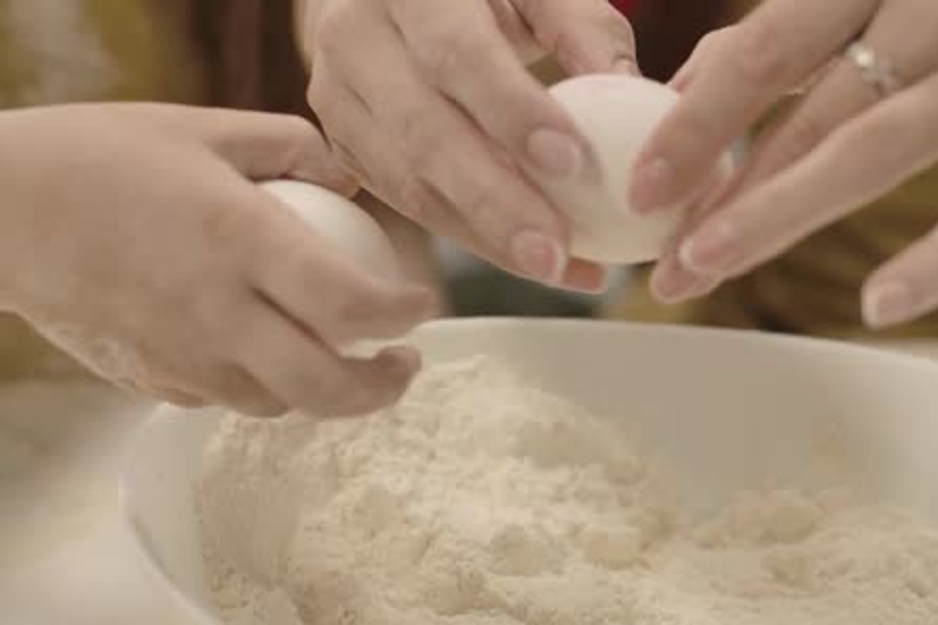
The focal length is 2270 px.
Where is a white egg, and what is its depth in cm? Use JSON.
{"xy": [613, 169], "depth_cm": 52.6}
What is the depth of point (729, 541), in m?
0.619
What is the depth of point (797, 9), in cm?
50.5
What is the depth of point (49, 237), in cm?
51.4
